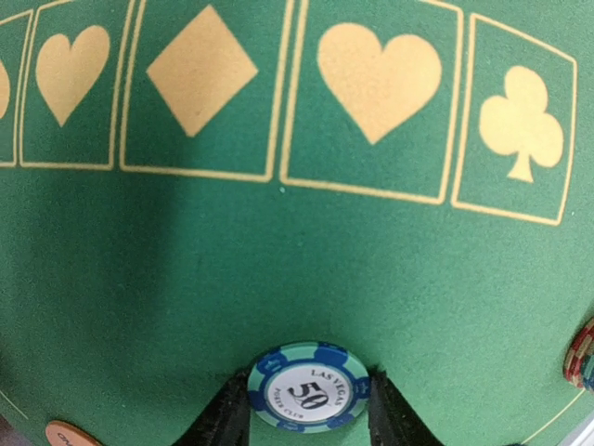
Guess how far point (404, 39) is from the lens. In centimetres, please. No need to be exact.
7 cm

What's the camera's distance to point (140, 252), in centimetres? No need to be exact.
8 cm

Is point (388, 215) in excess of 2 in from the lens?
Yep

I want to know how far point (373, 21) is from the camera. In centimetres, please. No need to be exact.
6 cm

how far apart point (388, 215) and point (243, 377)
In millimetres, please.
66 mm

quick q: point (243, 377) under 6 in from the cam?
Yep

